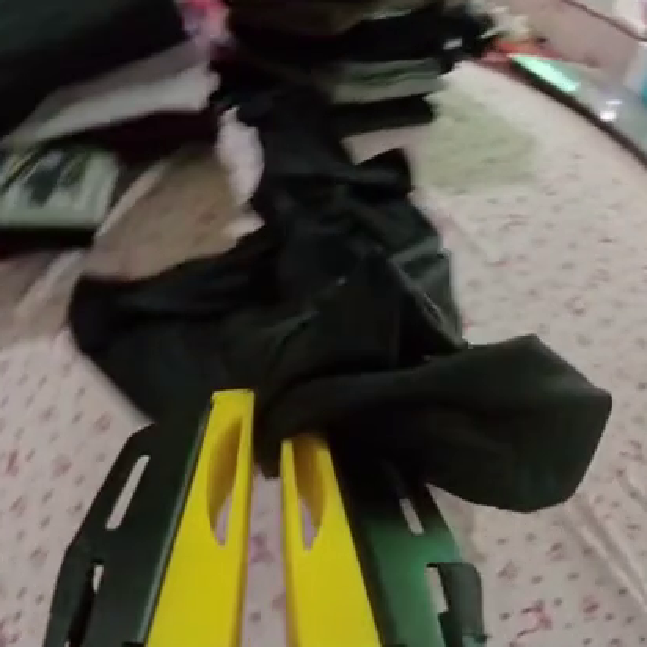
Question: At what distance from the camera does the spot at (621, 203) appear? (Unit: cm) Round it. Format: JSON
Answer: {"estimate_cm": 62}

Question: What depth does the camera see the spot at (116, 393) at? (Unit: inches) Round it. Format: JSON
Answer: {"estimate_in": 13}

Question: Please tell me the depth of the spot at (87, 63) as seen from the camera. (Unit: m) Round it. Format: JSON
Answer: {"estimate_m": 0.32}

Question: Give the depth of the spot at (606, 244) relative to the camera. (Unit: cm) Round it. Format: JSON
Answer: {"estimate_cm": 54}

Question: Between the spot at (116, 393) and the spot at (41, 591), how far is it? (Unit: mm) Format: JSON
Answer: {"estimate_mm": 170}

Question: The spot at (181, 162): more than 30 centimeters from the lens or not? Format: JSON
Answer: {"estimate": true}

